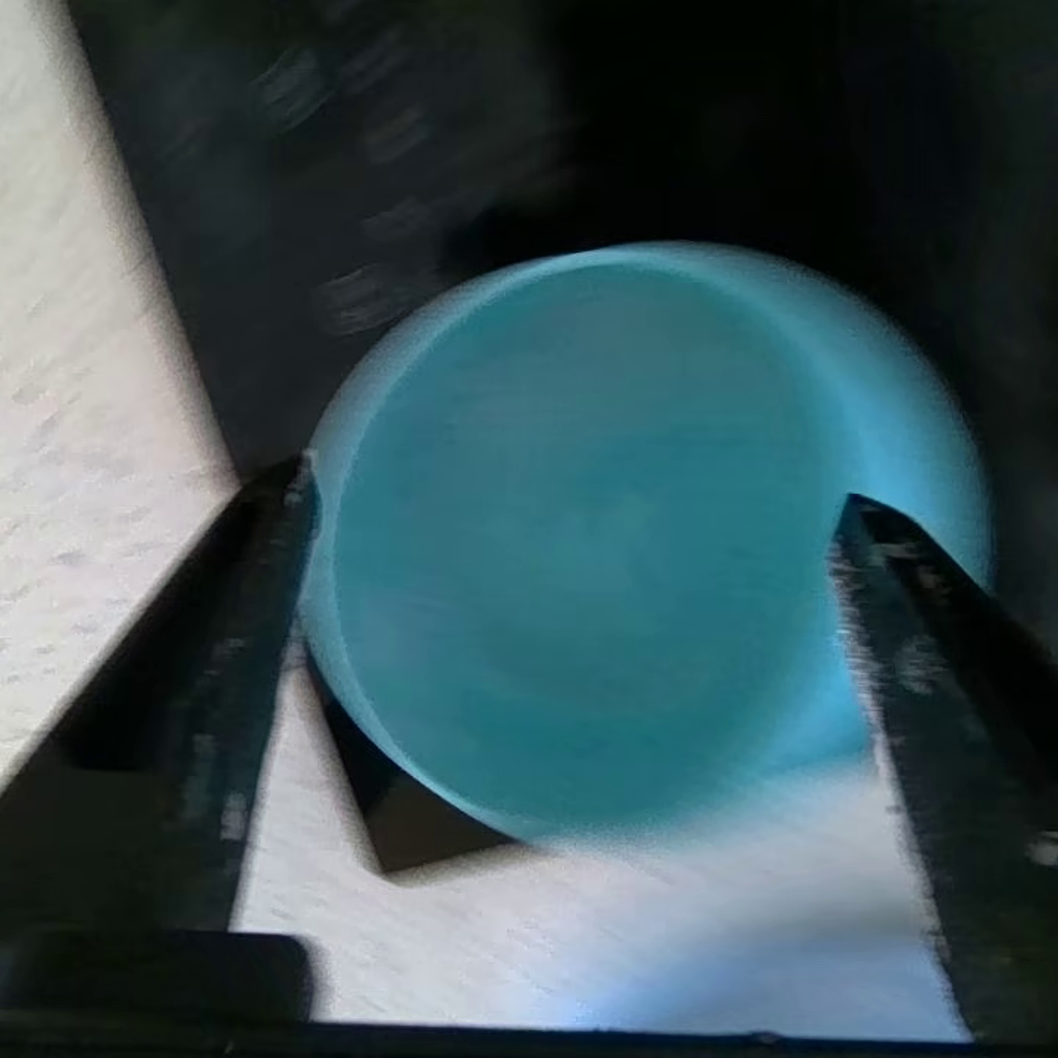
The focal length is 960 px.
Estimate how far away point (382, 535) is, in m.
0.234
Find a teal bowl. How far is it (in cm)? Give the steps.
Location: (609, 428)
Opposite edges: (313, 652), (953, 404)
Span in pixels = sqrt((953 - 313)**2 + (652 - 404)**2) = 686 px
True span ~ 17.8 cm
Distance = focal length * true span / span in pixels = 960 * 17.8 / 686 = 24.9 cm
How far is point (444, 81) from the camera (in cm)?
21.9
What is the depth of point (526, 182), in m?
0.227
